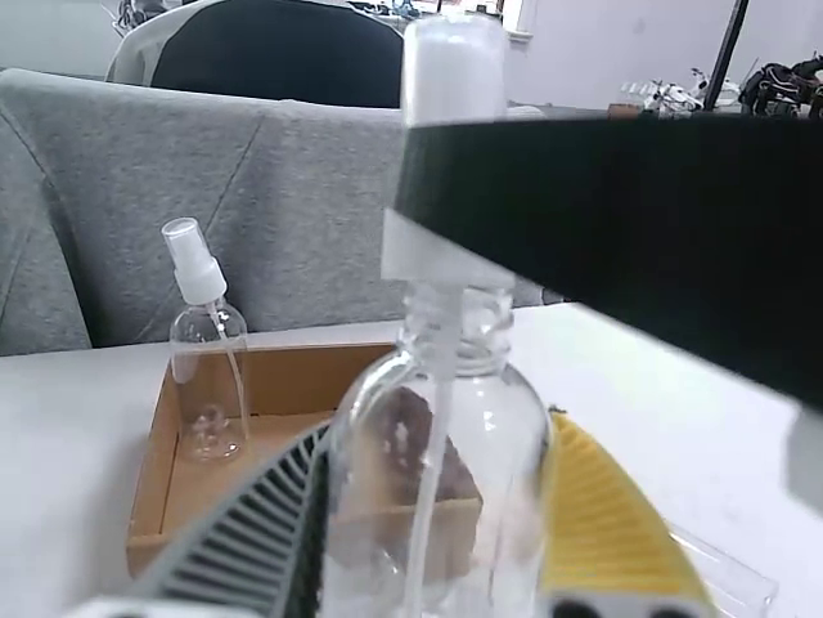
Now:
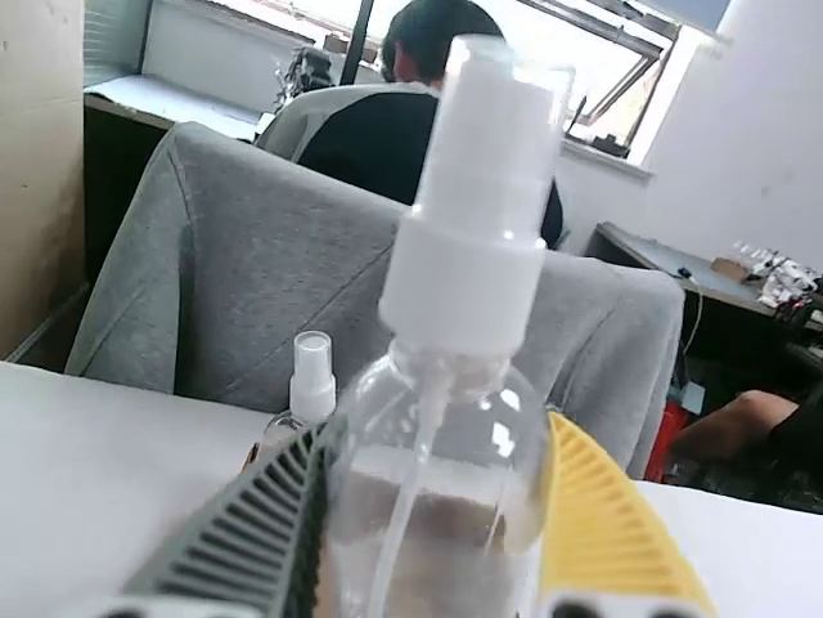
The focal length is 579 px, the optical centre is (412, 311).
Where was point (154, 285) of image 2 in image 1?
[31, 245]
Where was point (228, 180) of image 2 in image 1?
[65, 118]
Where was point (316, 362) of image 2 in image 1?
[190, 245]
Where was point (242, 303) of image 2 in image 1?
[127, 240]
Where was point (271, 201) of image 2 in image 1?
[117, 127]
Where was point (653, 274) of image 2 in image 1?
[519, 110]
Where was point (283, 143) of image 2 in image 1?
[127, 81]
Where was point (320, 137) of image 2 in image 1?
[161, 63]
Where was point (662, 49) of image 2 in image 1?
out of view
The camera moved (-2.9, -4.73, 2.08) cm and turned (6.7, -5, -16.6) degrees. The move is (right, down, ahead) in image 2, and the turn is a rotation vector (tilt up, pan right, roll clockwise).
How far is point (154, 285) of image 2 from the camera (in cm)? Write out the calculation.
In image 1: (31, 245)
Lens distortion: small
Corrected for the turn = (31, 245) rotated by (-6.7, 5, 16.6) degrees = (127, 222)
Parallax in y = 222 - 285 = -63 px
Pixels from centre = 222 - 311 = -89 px
Depth = (focal length × move down - pixels from centre × move ahead) / parallax = (579 × (-4.73) - (-89) × 2.08) / (-63) = (-2738.67 - (-185.12)) / (-63) = -2553.55 / (-63) = 40.5 cm
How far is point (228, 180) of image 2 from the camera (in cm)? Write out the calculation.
In image 1: (65, 118)
Lens distortion: small
Corrected for the turn = (65, 118) rotated by (-6.7, 5, 16.6) degrees = (195, 120)
Parallax in y = 120 - 180 = -60 px
Pixels from centre = 120 - 311 = -191 px
Depth = (focal length × move down - pixels from centre × move ahead) / parallax = (579 × (-4.73) - (-191) × 2.08) / (-60) = (-2738.67 - (-397.28)) / (-60) = -2341.39 / (-60) = 39.0 cm
